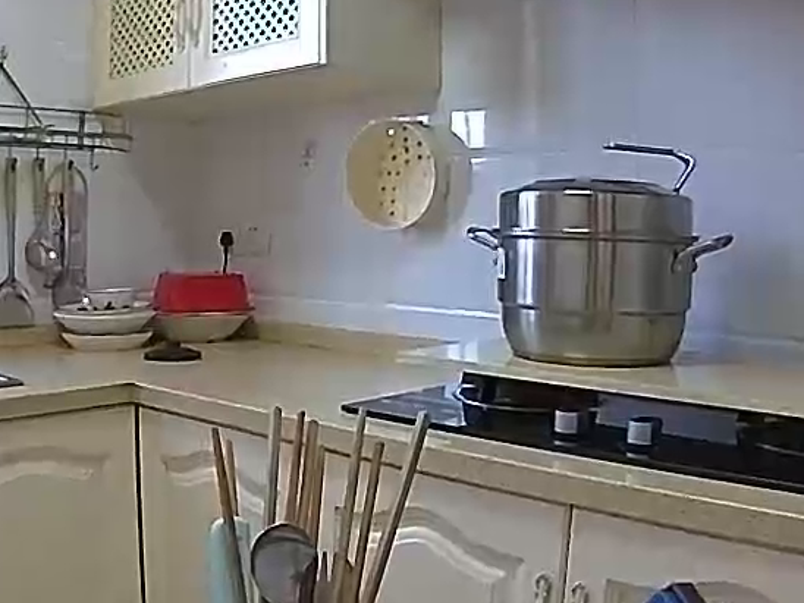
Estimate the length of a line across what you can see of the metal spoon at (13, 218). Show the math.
Real size ≈ 38.1 cm
Edge pixels: (13, 153), (13, 324)
Size in the image = 324 − 153 = 171 px
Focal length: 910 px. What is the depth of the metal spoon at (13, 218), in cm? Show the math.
Depth = focal length × real size / size in the image = 910 × 38.1 / 171 = 202.8 cm
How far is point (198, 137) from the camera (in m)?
2.224
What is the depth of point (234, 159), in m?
2.147
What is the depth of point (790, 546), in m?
0.766
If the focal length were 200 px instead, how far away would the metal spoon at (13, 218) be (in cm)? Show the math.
Depth = focal length × real size / size in the image = 200 × 38.1 / 171 = 44.6 cm
